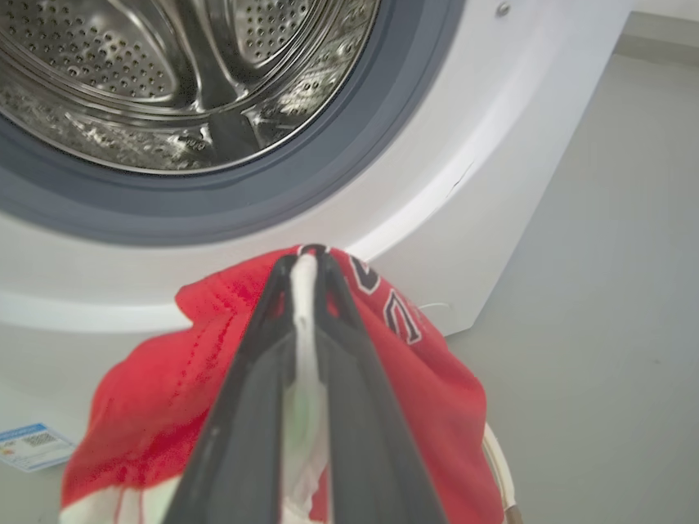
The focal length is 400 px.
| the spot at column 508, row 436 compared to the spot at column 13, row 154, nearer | spot at column 13, row 154 |
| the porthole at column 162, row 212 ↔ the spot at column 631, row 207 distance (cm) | 87.8 |
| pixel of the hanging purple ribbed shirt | Not in the image. |
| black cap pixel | No black cap in this image. |
